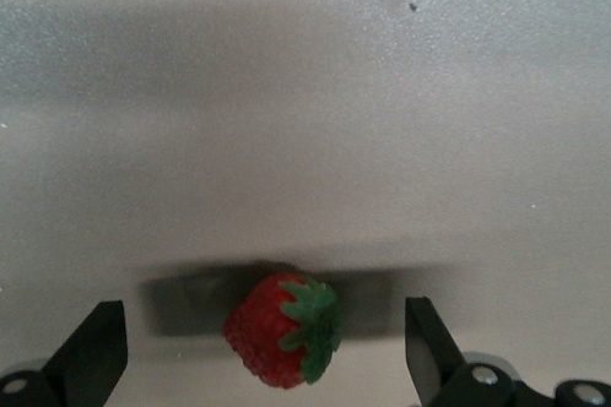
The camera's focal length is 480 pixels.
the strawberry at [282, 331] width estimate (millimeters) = 31
